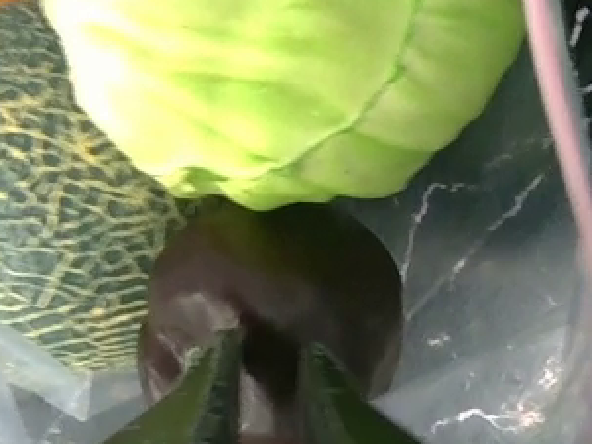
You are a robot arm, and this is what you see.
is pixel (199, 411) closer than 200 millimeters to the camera yes
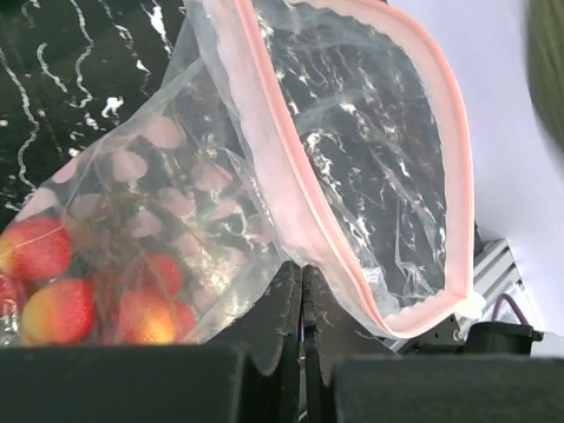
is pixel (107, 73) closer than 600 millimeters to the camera yes
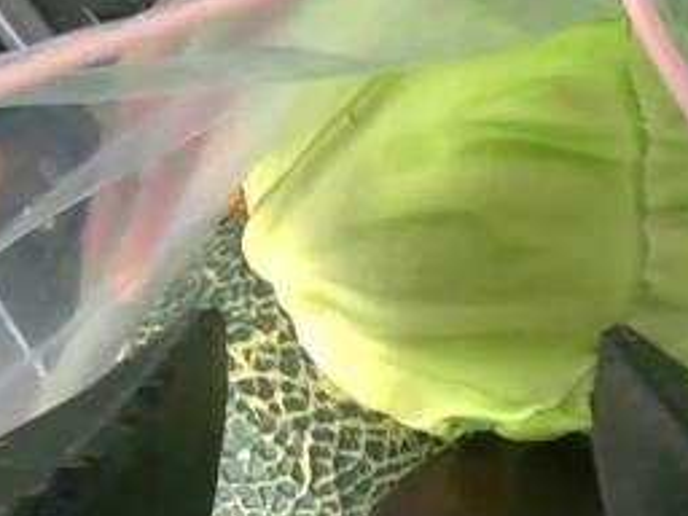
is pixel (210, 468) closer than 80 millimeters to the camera no
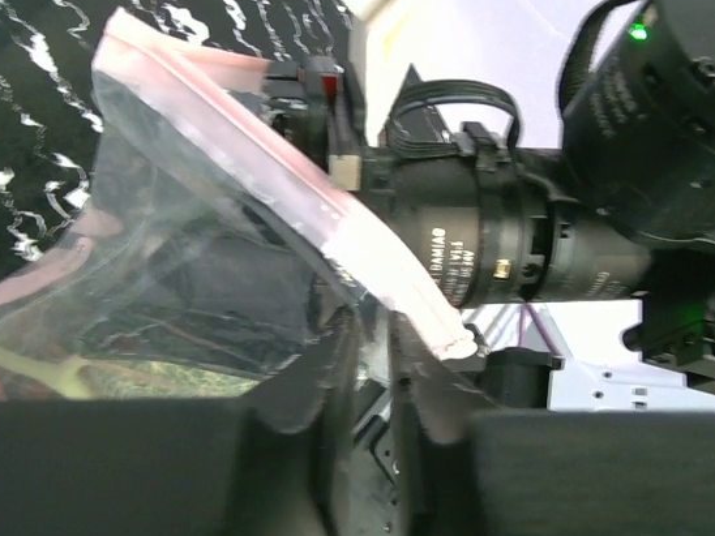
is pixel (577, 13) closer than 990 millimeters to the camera yes
